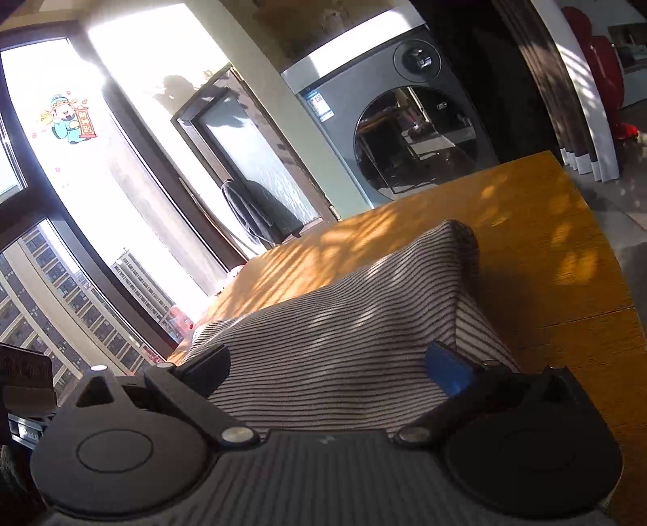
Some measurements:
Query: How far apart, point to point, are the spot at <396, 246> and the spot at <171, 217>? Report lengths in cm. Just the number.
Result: 148.1
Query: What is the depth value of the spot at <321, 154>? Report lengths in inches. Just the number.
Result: 48.1
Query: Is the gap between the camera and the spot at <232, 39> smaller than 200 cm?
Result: yes
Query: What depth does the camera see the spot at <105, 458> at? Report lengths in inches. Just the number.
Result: 1.6
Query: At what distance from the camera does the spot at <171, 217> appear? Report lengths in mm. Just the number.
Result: 1447
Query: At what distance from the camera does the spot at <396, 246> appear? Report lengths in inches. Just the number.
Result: 12.2
